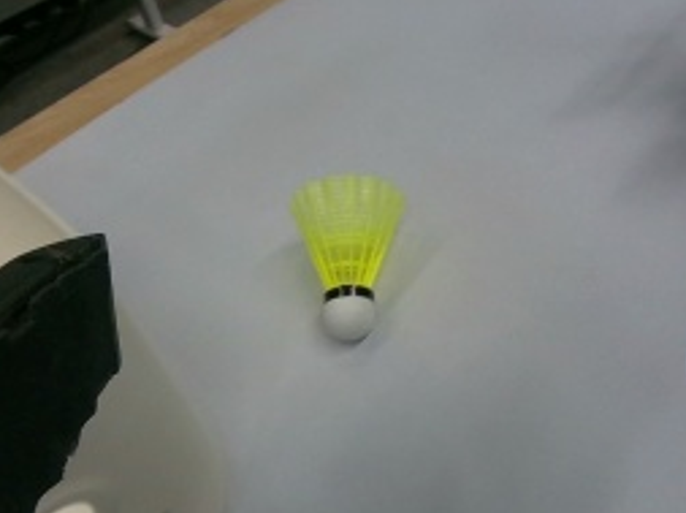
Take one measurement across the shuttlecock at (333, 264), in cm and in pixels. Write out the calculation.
Actual span ≈ 7.6 cm
Opposite edges: (321, 314), (356, 174)
Span in pixels = √((356 - 321)² + (314 - 174)²) = 144 px
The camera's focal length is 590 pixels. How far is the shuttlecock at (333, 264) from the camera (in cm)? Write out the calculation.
Distance from the camera = focal length · actual span / span in pixels = 590 · 7.6 / 144 = 31.1 cm
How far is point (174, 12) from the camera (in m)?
2.02
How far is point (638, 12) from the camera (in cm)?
48.8
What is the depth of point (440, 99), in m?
0.44
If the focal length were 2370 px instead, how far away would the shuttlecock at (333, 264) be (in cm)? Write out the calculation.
Distance from the camera = focal length · actual span / span in pixels = 2370 · 7.6 / 144 = 125.1 cm
